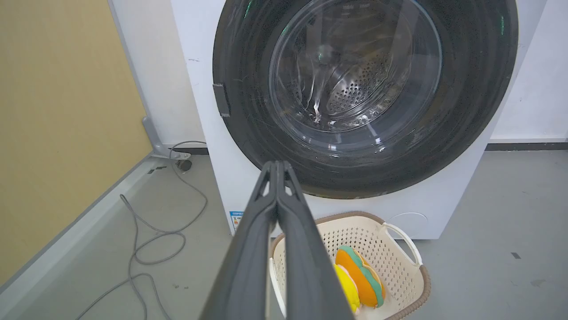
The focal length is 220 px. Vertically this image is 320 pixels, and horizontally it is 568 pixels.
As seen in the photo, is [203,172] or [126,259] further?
[203,172]

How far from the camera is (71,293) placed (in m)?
0.583

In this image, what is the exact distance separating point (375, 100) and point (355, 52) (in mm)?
110

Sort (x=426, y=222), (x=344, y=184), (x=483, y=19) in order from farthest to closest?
1. (x=426, y=222)
2. (x=344, y=184)
3. (x=483, y=19)

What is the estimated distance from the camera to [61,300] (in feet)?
1.848

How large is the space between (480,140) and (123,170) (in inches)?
47.36

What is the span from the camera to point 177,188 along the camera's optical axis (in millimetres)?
958

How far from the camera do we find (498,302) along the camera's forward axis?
19.12 inches

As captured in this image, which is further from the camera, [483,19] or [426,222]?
[426,222]

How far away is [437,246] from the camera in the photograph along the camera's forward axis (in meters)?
0.630

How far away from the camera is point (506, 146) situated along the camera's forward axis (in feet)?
3.212

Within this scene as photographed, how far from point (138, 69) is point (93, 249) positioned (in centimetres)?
74.8

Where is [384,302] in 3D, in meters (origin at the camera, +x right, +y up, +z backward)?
(0.237, -0.342, -0.486)

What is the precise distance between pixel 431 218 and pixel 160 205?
94.2 centimetres

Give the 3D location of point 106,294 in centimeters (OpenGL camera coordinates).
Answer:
(-48.8, -39.3, -57.6)

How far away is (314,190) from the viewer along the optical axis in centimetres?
49.5

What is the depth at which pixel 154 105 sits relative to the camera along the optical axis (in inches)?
41.26

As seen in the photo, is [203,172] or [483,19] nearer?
[483,19]

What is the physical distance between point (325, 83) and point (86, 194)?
903 millimetres

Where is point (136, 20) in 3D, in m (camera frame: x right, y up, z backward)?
(-0.588, 0.539, -0.856)

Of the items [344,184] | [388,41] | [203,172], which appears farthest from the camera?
[203,172]

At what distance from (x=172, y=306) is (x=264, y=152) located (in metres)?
0.473

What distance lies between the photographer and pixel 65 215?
68.4cm
